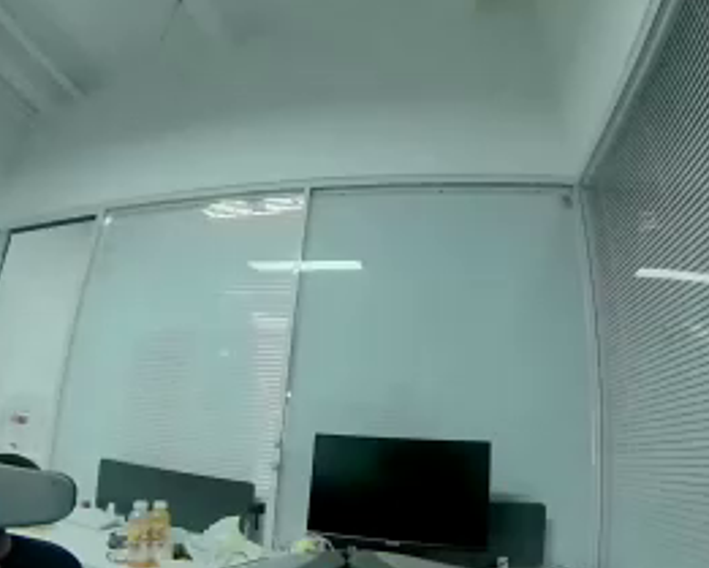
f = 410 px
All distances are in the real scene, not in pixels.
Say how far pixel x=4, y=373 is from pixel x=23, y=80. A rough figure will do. roughly 2.4 m
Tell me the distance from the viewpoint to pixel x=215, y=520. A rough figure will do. Maybe 1.4 m.
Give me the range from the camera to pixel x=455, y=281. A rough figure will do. About 1.7 m from the camera.
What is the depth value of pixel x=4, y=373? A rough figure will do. It's about 2.0 m away.
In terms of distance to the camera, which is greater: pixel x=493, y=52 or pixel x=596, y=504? Pixel x=493, y=52, I'd say.
